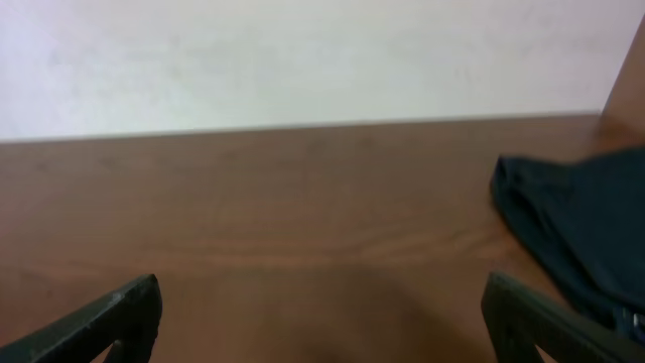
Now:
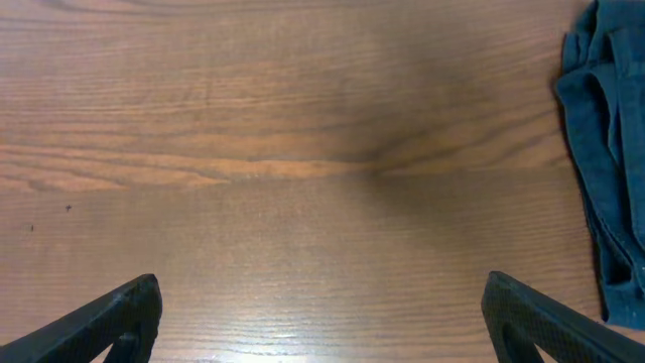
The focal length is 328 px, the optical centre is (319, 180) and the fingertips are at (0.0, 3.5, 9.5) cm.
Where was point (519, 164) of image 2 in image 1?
[479, 257]
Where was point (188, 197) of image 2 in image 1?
[197, 281]
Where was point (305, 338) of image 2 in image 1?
out of view
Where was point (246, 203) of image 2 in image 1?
[240, 287]
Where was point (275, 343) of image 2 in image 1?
out of view
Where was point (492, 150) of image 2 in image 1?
[454, 248]
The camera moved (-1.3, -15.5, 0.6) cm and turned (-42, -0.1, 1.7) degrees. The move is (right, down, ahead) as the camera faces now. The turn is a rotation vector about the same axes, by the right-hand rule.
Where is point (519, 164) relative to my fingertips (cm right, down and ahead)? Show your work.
In image 1: (479, 257)
Lens distortion: small
Without the rotation = (479, 257) rotated by (42, 0.1, -1.7) degrees = (497, -6)
Shift in y = -6 - 164 = -170 px
Pixels from centre = -6 - 180 = -186 px
Depth = (focal length * move down - pixels from centre * move ahead) / shift = (328 * (-15.5) - (-186) * 0.6) / (-170) = (-5084 - (-111.6)) / (-170) = -4972.4 / (-170) = 29.2 cm
Right of the camera: about 18.0 cm
Down from the camera: about -1.4 cm
From the fingertips = (right, down, depth) - fingertips = (18.0, -1.4, 29.2) - (0.0, 3.5, 9.5) = (18.0, -4.9, 19.7) cm
Between the fingers? no
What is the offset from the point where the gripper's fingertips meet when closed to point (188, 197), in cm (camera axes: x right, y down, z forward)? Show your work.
In image 1: (197, 281)
Lens distortion: small
Without the rotation = (197, 281) rotated by (42, 0.1, -1.7) degrees = (191, 32)
Shift in y = 32 - 197 = -165 px
Pixels from centre = 32 - 180 = -148 px
Depth = (focal length * move down - pixels from centre * move ahead) / shift = (328 * (-15.5) - (-148) * 0.6) / (-165) = (-5084 - (-88.8)) / (-165) = -4995.2 / (-165) = 30.3 cm
Right of the camera = (x - centre x) * depth / focal length = (188 - 319) * 30.3 / 328 = -12.1 cm
Down from the camera = (y - centre y) * depth / focal length = (197 - 180) * 30.3 / 328 = 1.6 cm
From the fingertips = (right, down, depth) - fingertips = (-12.1, 1.6, 30.3) - (0.0, 3.5, 9.5) = (-12.1, -1.9, 20.8) cm
Between the fingers? no
